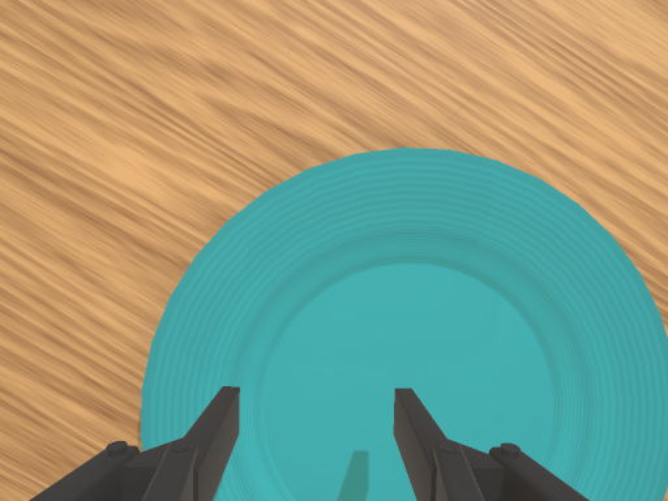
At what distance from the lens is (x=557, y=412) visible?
177 mm

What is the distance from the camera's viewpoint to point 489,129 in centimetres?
17.8

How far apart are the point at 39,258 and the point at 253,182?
0.094 metres

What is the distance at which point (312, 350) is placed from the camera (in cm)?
17.4

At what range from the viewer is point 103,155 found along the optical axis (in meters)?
0.173

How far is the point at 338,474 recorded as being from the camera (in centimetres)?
17.5

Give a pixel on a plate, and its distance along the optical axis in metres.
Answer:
[424, 315], 0.175 metres

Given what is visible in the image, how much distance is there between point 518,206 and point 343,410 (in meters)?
0.110

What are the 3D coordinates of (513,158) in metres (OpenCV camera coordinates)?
(0.077, -0.039, 0.179)

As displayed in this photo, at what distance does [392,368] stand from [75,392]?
0.134 metres

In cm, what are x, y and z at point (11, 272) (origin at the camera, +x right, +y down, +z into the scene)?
(-13.4, 0.9, 17.3)

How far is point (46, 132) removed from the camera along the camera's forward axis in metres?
0.172

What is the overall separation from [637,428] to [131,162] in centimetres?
23.5

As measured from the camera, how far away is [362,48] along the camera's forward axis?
0.576ft

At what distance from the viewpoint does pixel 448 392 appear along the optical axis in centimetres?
17.6
